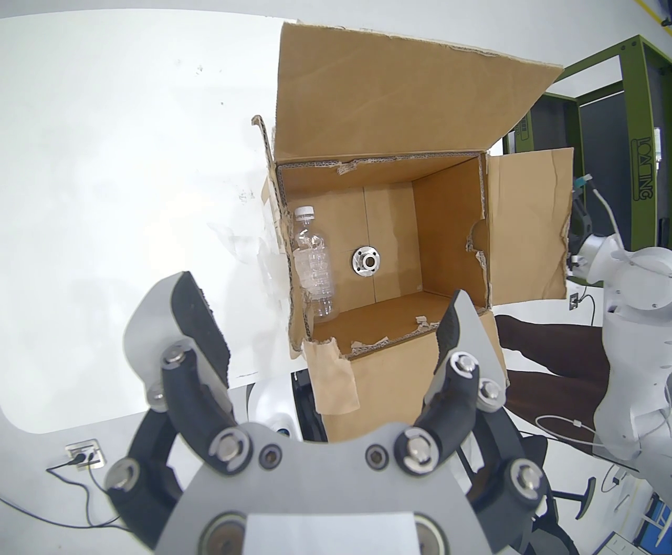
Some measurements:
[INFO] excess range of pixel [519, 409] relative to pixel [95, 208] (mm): 499
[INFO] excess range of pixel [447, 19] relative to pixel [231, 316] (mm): 743
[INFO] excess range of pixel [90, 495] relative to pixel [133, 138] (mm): 515
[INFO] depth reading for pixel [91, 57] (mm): 303
